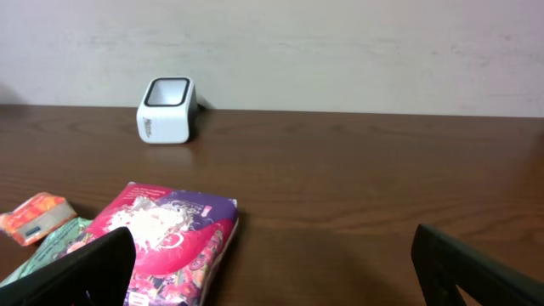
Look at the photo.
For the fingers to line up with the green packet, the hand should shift 7.9 inches to the left.
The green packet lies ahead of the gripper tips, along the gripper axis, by 5.0 inches.
